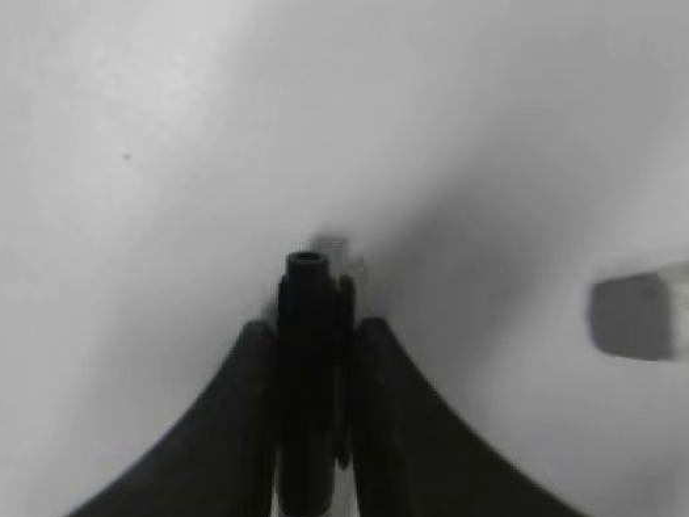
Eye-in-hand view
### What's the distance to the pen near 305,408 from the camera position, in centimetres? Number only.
11.5

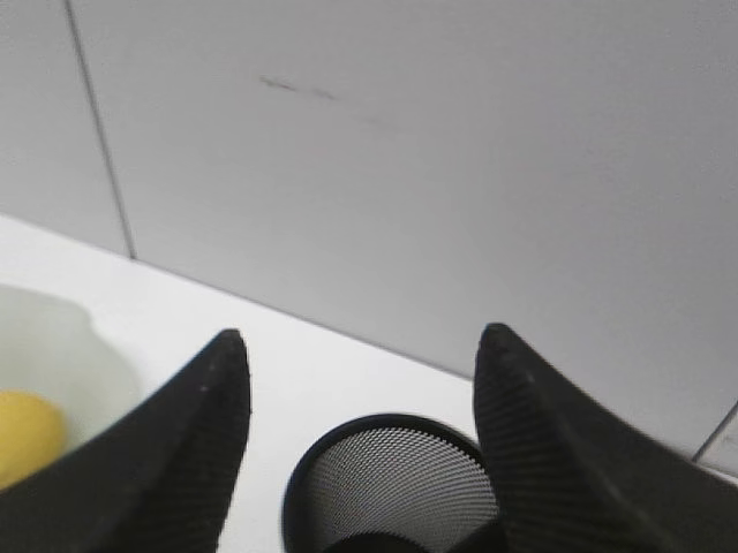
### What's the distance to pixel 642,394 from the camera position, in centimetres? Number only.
34.0

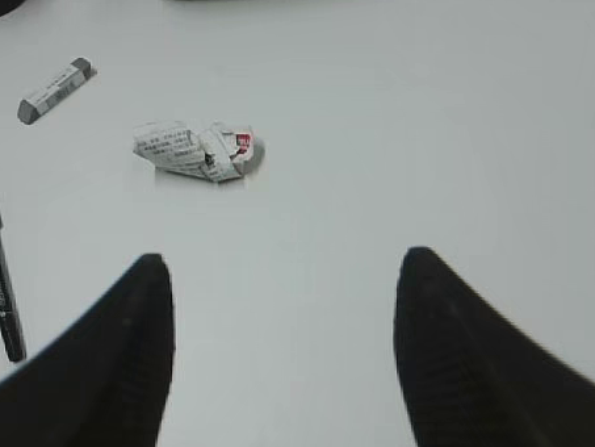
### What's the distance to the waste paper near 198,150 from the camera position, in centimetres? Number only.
39.8

